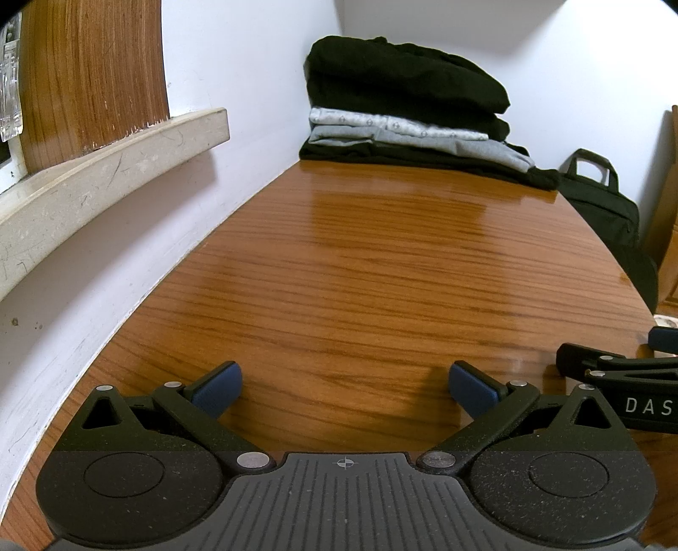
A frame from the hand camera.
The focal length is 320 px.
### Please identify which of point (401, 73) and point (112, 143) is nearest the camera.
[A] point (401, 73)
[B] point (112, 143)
[B]

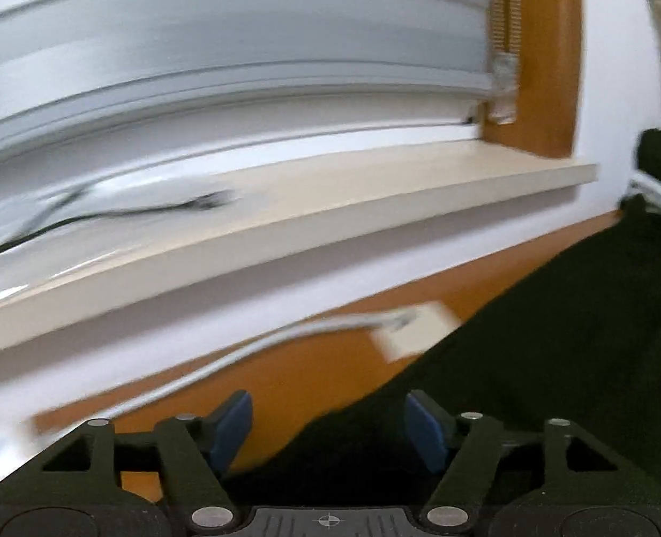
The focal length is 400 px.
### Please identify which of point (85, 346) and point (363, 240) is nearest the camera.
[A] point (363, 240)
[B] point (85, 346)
[B]

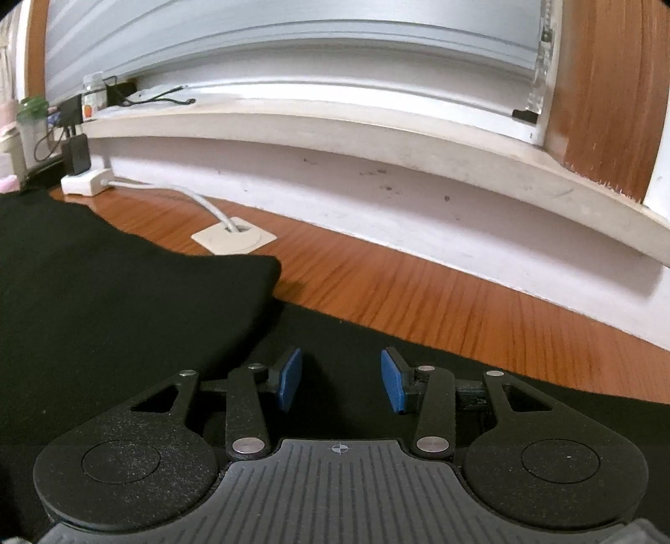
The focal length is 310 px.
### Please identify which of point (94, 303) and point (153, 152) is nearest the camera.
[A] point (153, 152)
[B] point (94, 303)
[B]

